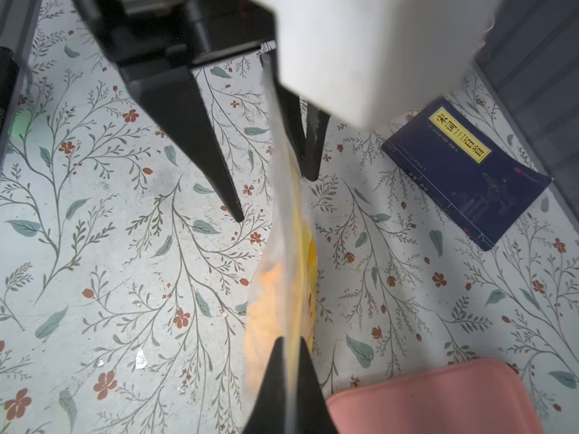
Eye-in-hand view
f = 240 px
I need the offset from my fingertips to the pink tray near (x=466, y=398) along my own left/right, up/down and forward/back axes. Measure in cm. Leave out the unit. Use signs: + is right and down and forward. 16.9, 17.1, 7.6
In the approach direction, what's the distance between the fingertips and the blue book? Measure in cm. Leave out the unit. 24.1
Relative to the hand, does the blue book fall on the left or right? right
